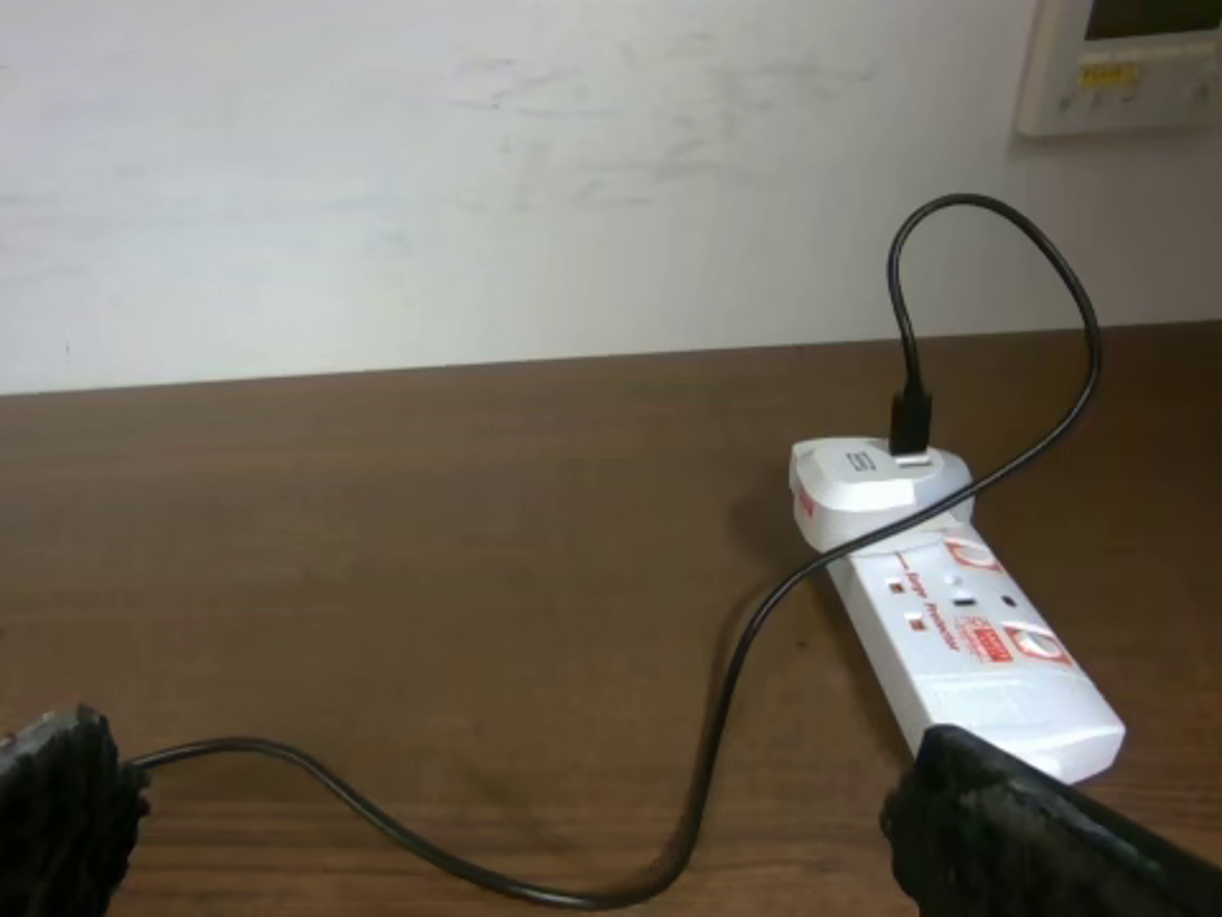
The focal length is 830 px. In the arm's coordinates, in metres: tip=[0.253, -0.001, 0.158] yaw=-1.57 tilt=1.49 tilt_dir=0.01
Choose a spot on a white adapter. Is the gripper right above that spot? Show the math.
White adapter: pixel (976, 671)
Spot straight below the gripper: below the image
Offset right in the image: about 0.148 m
Offset up in the image: about 0.151 m
Image right, in the arm's axes = (cos(yaw), sin(yaw)) = (cos(-1.57), sin(-1.57)) = (0.001, -1.000)
Image up, in the arm's axes = (-sin(yaw), cos(yaw)) = (1.000, 0.001)
Move = offset right * image right + offset up * image up = 0.148 * (0.001, -1.000) + 0.151 * (1.000, 0.001) = (0.151, -0.148) m
New position = tip + move = (0.253, -0.001) + (0.151, -0.148) = (0.404, -0.149) m
Distance to move = sqrt(0.151^2 + (-0.148)^2) = 0.211 m
Lined up (within 0.02 m)? 0.211 >= 0.02, so no
